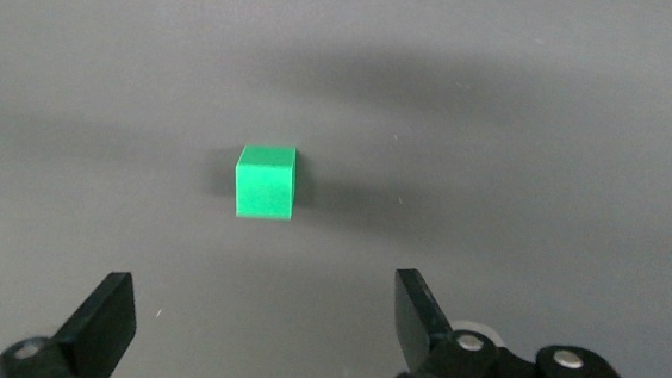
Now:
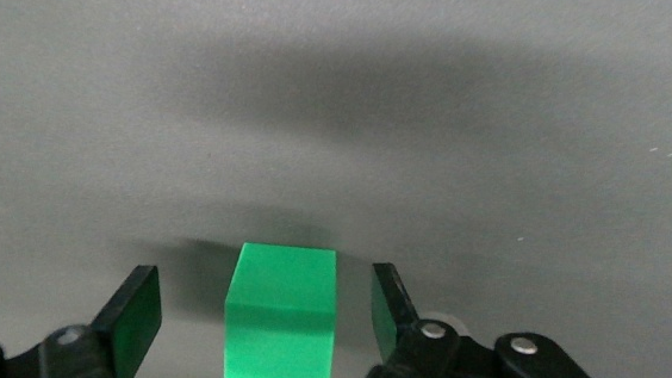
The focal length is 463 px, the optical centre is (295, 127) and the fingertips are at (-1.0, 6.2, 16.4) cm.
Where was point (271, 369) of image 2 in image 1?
[262, 202]
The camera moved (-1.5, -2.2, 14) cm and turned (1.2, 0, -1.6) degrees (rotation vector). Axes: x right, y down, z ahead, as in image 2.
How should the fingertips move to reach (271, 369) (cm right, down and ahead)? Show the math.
Match in image 1: (262, 202)
Lens distortion: small
With the camera's turn undone = (262, 202) rotated by (-1.2, 0, 1.6) degrees = (260, 211)
Shift in y = 211 − 369 = -158 px
Pixels from centre = 211 − 127 = 84 px
Depth = (focal length × move down − pixels from centre × move ahead) ÷ shift = (463 × (-2.2) − 84 × 14) ÷ (-158) = (-1018.6 − 1176) ÷ (-158) = -2194.6 ÷ (-158) = 13.9 cm
Right of the camera = (x − centre x) × depth ÷ focal length = (271 − 295) × 13.9 ÷ 463 = -0.7 cm
Down from the camera = (y − centre y) × depth ÷ focal length = (369 − 127) × 13.9 ÷ 463 = 7.3 cm
From the fingertips = (right, down, depth) − fingertips = (-0.7, 7.3, 13.9) − (-1.0, 6.2, 16.4) = (0.3, 1.1, -2.5) cm
Between the fingers? maybe
